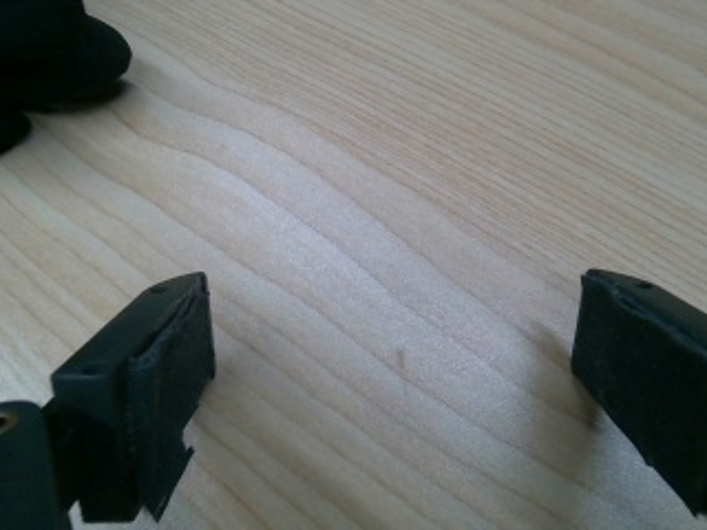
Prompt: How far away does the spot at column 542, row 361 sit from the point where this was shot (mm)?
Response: Close to 104 mm.

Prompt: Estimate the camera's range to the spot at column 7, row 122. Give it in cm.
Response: Looks like 13 cm.

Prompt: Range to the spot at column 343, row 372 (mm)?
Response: 103 mm or so.

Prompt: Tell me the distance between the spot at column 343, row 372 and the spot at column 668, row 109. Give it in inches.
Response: Looks like 5 in.

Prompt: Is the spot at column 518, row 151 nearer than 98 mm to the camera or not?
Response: No

